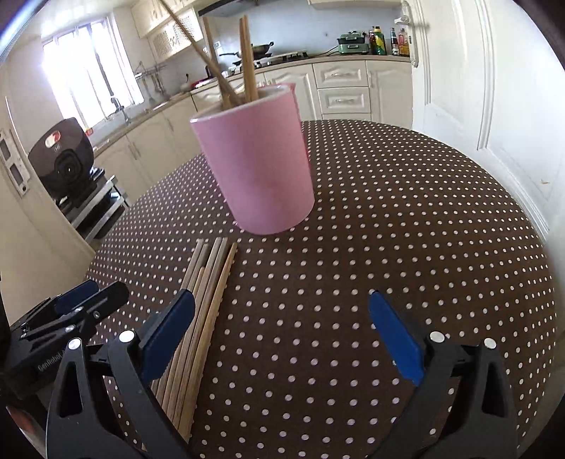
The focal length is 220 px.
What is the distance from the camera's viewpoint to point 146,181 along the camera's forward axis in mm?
1394

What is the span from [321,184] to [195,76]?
2680 millimetres

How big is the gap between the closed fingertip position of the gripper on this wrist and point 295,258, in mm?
39

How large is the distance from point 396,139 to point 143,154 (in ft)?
5.501

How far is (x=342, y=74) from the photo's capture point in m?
1.249

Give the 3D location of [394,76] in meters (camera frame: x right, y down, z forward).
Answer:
(0.795, -1.091, 1.105)

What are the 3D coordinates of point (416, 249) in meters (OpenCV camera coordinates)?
(0.101, 0.014, 0.142)

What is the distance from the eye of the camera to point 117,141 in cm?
109.4

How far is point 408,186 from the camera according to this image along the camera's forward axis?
0.625 ft

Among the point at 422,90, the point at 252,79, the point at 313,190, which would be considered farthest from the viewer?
the point at 422,90

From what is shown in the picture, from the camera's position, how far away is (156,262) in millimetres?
196

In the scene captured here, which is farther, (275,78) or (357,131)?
(275,78)

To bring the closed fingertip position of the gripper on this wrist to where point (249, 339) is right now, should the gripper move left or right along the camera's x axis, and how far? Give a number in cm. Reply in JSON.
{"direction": "left", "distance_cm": 2.2}

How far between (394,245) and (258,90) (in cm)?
17.3

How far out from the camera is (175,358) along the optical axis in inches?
4.67

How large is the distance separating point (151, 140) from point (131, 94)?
949 mm

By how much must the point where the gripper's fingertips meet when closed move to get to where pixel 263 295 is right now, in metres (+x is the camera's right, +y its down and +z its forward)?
(-0.015, 0.008, 0.019)

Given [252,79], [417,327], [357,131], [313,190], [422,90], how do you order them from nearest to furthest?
1. [417,327]
2. [252,79]
3. [313,190]
4. [357,131]
5. [422,90]

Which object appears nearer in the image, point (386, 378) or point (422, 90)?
point (386, 378)

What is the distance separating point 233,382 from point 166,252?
5.78 inches

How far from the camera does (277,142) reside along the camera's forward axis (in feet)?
0.449

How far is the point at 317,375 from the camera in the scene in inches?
4.04

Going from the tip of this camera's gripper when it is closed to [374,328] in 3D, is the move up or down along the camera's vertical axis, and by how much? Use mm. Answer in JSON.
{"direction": "down", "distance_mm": 22}

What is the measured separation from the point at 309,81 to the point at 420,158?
5.073 feet

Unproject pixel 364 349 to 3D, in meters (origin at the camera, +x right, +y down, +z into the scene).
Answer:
(0.048, 0.069, 0.107)

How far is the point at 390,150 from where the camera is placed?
0.243 meters

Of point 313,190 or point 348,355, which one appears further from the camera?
point 313,190
